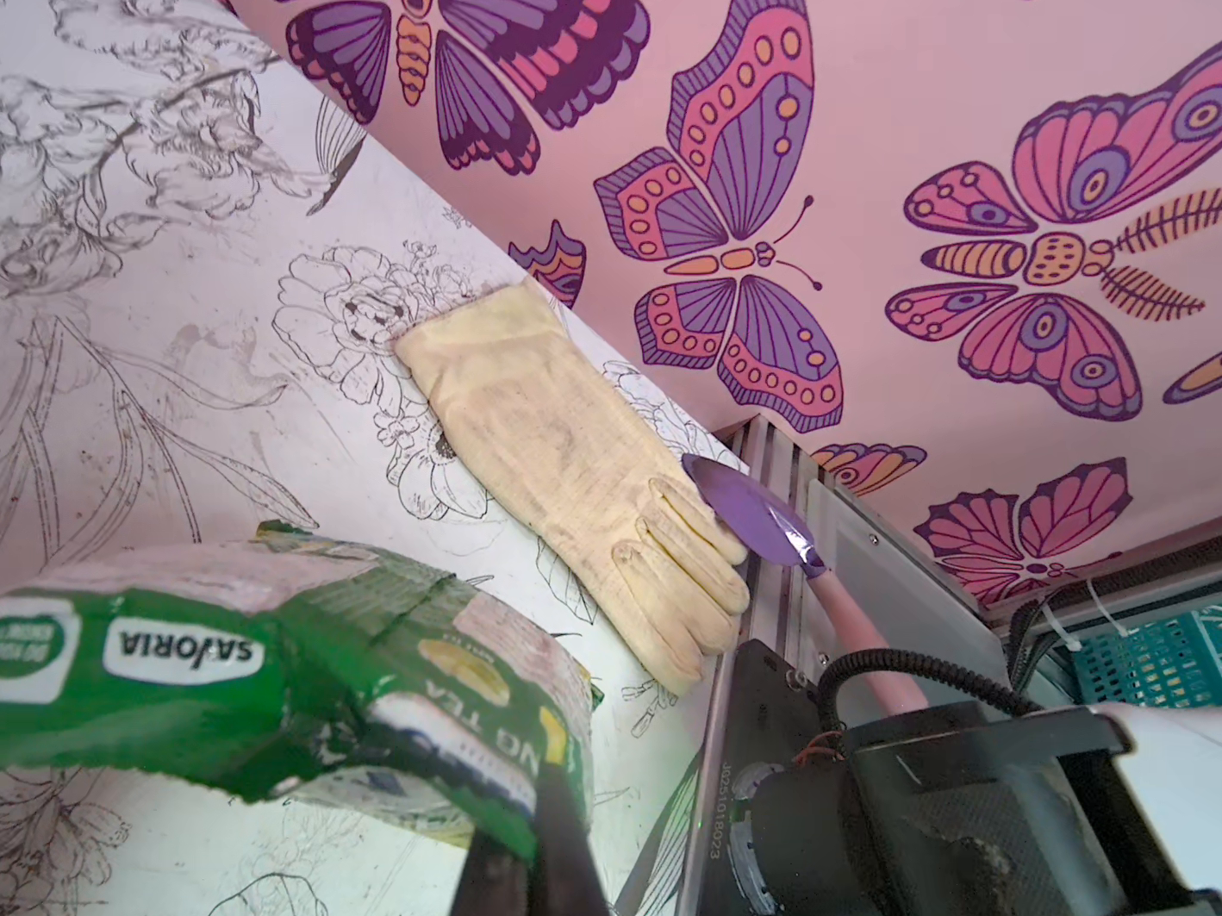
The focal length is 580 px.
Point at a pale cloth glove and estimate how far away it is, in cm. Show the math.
Location: (551, 439)
Edge pixels: (450, 313), (724, 651)
Span in pixels = √((724 - 450)² + (651 - 313)²) = 435 px
True span ≈ 24.3 cm
Depth = focal length · true span / span in pixels = 580 · 24.3 / 435 = 32.4 cm
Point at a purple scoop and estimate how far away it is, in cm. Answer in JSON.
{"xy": [752, 511], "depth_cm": 39.3}
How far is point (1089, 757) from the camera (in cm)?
19.3
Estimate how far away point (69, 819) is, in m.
0.177
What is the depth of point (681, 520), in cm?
37.3
